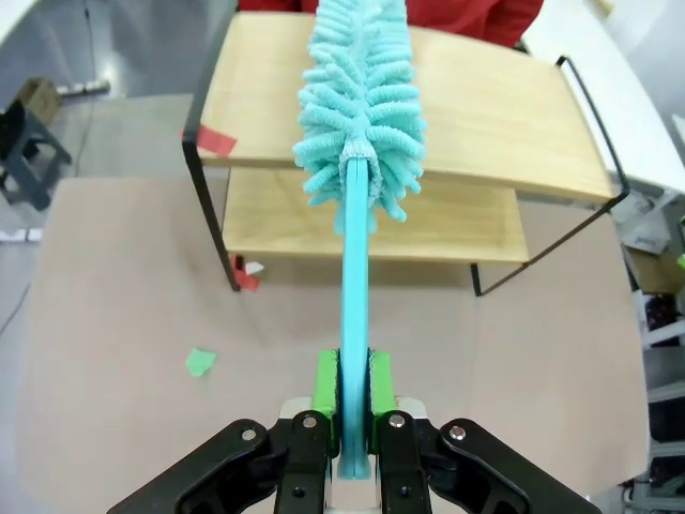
Between the red paper scrap at (217, 139) and the point at (78, 21), the one that lies farther from the camera is the point at (78, 21).
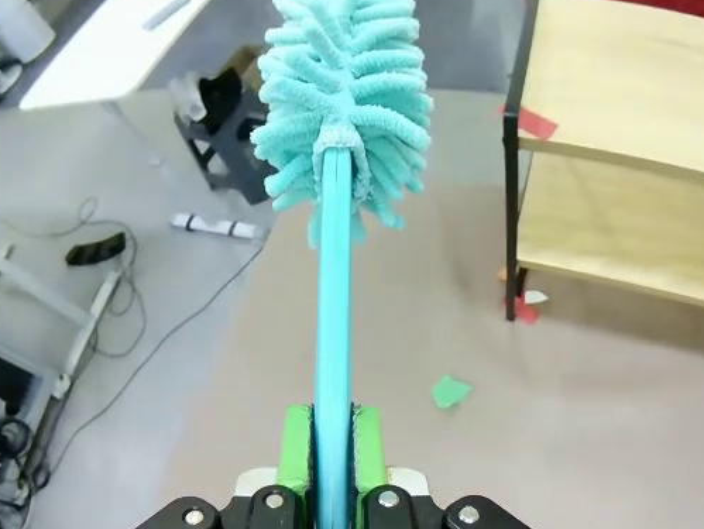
Between the point at (524, 456) and the fluffy teal duster at (339, 72), the one that lies farther from the camera is the point at (524, 456).
